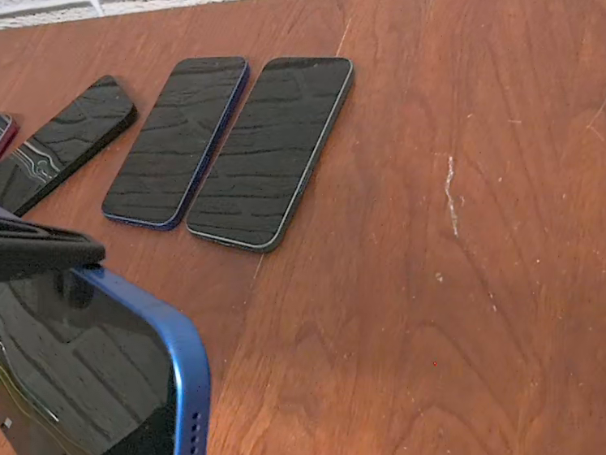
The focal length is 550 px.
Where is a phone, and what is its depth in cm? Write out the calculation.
Position in the image: (171, 152)
Edge pixels: (134, 224), (222, 57)
Span in the image = sqrt((222 - 134)^2 + (224 - 57)^2) = 189 px
Real span ≈ 14.7 cm
Depth = focal length * real span / span in the image = 550 * 14.7 / 189 = 42.8 cm
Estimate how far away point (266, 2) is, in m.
0.457
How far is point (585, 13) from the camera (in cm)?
32.7
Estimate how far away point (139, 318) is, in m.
0.118
